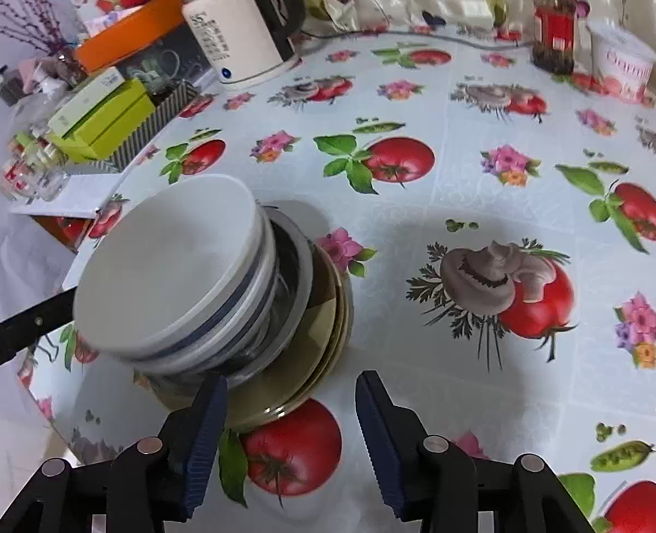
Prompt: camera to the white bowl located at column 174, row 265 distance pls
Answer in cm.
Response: approximately 17.2 cm

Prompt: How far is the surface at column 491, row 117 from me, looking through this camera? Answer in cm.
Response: approximately 30.0 cm

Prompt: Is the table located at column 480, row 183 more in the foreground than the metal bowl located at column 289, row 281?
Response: no

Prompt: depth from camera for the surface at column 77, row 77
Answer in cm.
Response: approximately 60.8 cm

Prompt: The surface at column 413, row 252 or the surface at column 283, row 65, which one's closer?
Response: the surface at column 413, row 252

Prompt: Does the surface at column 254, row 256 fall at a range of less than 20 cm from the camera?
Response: yes

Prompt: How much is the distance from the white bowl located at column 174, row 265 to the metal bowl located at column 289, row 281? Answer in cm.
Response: approximately 6.5 cm

